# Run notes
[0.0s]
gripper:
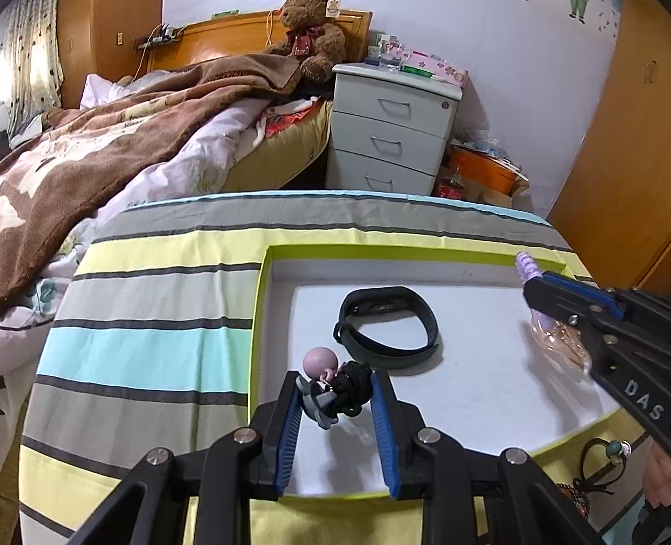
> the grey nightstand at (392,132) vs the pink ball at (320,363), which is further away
the grey nightstand
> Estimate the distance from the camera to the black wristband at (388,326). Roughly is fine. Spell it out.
nineteen centimetres
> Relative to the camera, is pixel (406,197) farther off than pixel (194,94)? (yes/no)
no
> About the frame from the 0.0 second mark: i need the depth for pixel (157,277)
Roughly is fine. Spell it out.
twenty centimetres
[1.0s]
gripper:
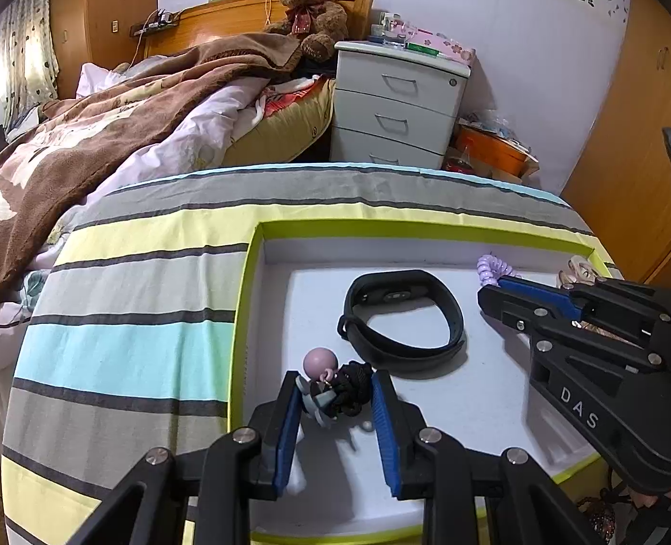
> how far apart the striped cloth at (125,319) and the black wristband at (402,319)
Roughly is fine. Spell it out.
sixteen centimetres
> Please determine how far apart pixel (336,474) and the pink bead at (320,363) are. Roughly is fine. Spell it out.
five centimetres
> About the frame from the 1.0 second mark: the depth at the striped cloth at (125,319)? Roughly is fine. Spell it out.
fourteen centimetres
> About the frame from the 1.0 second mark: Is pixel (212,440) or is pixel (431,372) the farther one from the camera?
pixel (431,372)
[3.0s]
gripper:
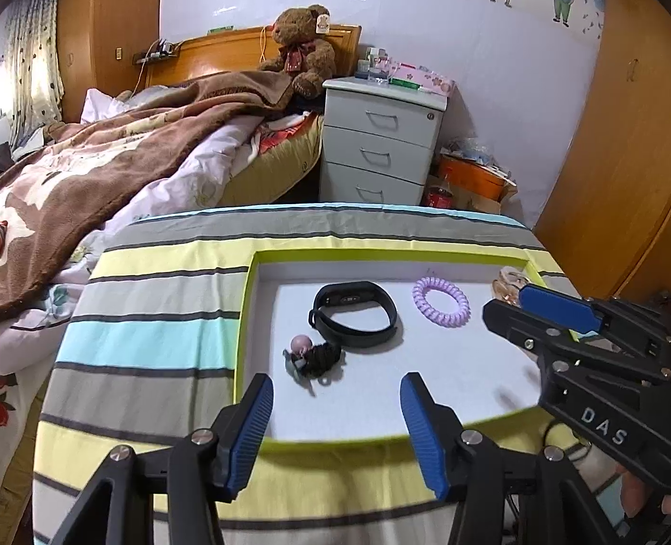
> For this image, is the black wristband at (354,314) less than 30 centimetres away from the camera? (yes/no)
yes
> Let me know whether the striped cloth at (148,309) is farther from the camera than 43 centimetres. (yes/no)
no
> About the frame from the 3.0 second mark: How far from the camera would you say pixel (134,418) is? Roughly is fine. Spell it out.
fifteen centimetres
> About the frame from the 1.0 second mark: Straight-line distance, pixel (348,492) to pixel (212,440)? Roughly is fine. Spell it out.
six centimetres
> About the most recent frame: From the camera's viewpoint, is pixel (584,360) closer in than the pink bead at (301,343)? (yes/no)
yes
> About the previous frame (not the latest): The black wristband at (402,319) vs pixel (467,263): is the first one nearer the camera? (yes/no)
yes
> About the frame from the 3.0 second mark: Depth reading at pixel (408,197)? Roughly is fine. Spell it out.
one hundred one centimetres
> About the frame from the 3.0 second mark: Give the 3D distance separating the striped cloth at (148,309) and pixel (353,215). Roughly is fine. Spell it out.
twenty-four centimetres
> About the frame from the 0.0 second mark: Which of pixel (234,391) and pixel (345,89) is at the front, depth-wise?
pixel (234,391)
